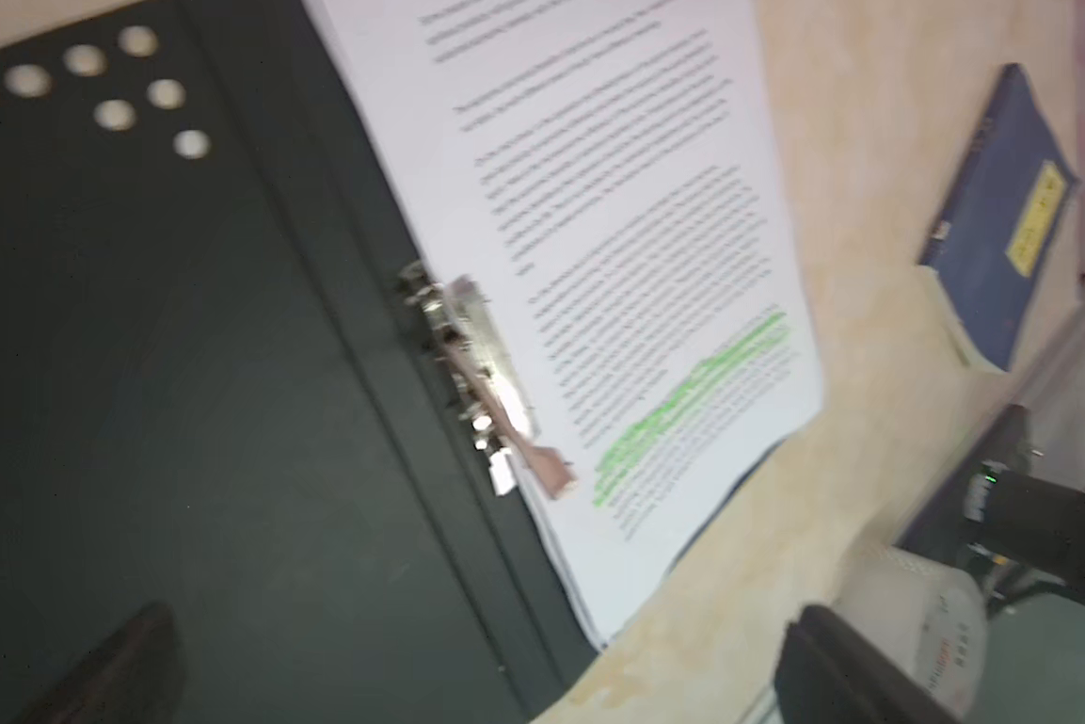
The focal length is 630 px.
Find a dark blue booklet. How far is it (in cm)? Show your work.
Pixel: (998, 216)
Edge pixels: (957, 336), (1038, 108)
Size in pixels = √((1038 − 957)² + (336 − 108)²) = 242 px
Actual size ≈ 18.9 cm
Depth = focal length × actual size / size in pixels = 630 × 18.9 / 242 = 49.2 cm
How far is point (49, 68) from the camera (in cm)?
17.2
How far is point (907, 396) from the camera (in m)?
0.453
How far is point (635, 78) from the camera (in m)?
0.283
